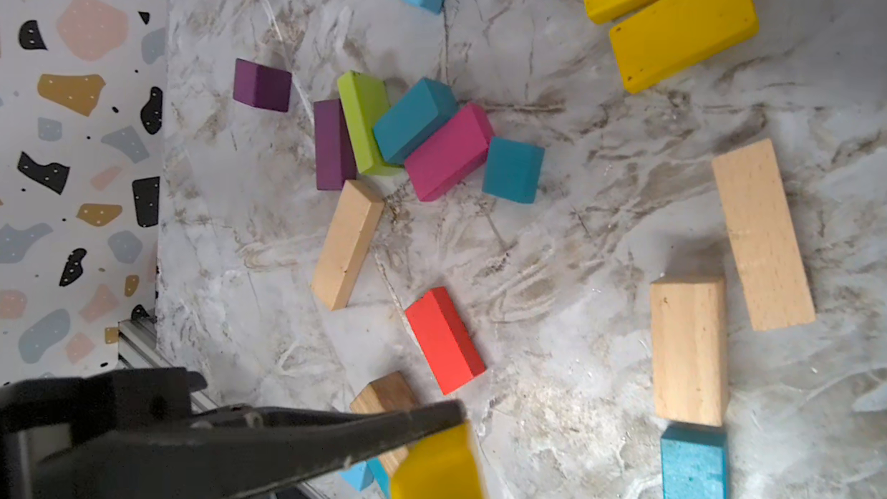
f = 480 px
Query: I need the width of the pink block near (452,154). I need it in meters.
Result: 0.032 m
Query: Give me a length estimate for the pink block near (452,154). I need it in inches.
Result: 2.5 in
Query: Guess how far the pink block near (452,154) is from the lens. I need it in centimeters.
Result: 28.9 cm
